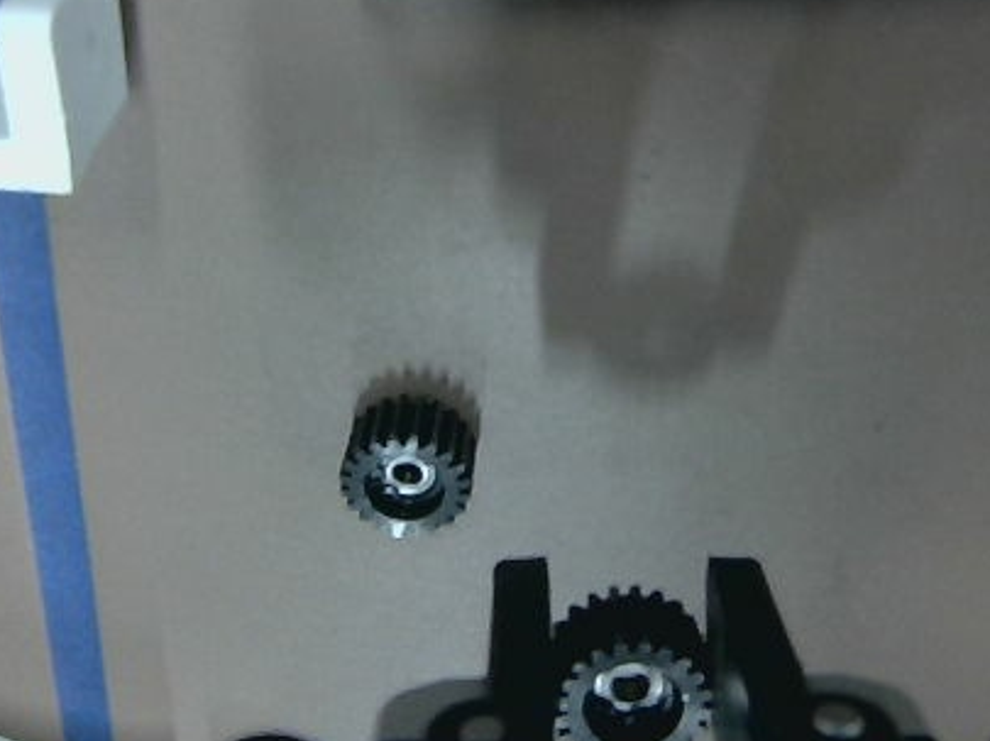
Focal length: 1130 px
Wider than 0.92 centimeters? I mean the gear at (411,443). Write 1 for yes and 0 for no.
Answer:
1
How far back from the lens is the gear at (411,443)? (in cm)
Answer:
It's roughly 18 centimeters from the lens.
